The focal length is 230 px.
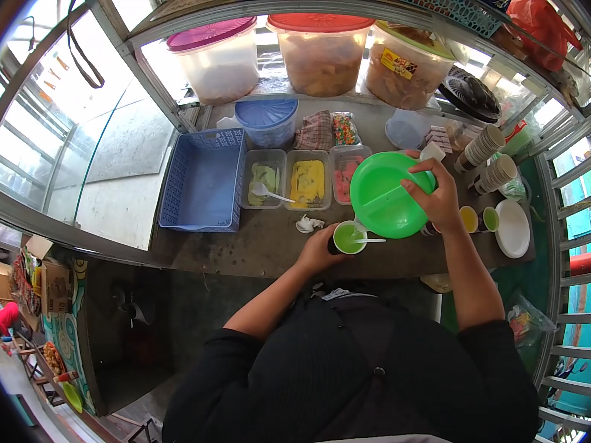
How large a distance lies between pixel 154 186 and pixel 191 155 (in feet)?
0.557

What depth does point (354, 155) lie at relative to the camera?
62.9 centimetres

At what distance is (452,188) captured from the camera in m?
0.291

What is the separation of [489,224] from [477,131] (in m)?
0.326

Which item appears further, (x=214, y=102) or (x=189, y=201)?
(x=189, y=201)

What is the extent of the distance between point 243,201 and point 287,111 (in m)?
0.266

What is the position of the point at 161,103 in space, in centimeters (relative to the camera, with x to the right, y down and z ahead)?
(-33.7, -28.7, 43.5)

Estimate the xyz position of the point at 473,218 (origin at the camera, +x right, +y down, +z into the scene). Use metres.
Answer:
(0.494, -0.006, 0.490)

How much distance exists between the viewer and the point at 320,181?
62.3 centimetres

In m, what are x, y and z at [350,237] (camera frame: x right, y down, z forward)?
(0.124, 0.037, 0.499)

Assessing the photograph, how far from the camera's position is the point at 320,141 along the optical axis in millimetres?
635

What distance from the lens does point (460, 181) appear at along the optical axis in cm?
64.5

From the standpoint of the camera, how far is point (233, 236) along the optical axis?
1.948 feet

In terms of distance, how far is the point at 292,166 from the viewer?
0.639m

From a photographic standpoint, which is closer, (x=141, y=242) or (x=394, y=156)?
(x=394, y=156)

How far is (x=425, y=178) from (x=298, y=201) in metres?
0.356

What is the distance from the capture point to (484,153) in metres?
0.471

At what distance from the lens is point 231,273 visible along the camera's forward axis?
1.880 feet

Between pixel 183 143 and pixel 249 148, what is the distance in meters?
0.213

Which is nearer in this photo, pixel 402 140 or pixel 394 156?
pixel 394 156

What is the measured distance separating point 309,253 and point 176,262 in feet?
1.258

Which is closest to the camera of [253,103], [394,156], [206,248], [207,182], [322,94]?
[394,156]

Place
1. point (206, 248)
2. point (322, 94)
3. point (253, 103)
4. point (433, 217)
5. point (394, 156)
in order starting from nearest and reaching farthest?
1. point (433, 217)
2. point (394, 156)
3. point (322, 94)
4. point (253, 103)
5. point (206, 248)
